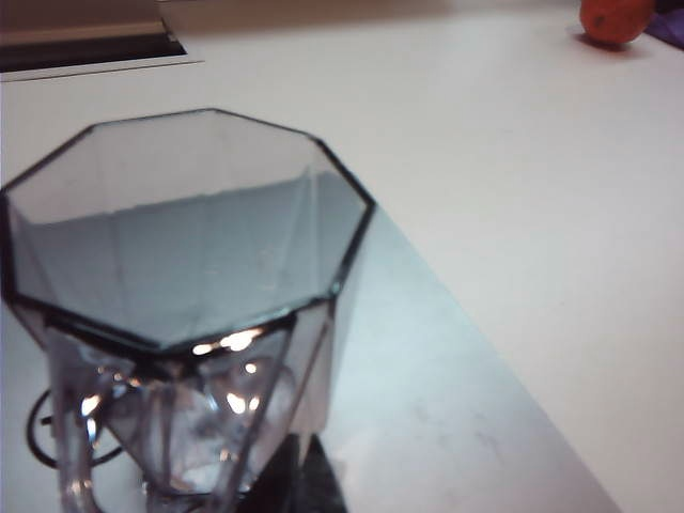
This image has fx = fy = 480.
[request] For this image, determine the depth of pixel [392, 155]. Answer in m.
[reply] The depth is 0.36 meters.
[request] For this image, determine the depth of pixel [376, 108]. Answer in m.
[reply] The depth is 0.41 meters.
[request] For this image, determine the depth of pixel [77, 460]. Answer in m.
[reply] The depth is 0.16 meters.
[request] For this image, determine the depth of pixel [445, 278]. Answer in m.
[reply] The depth is 0.28 meters.
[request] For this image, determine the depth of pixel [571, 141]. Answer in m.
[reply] The depth is 0.41 meters.
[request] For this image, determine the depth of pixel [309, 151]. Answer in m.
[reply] The depth is 0.35 meters.
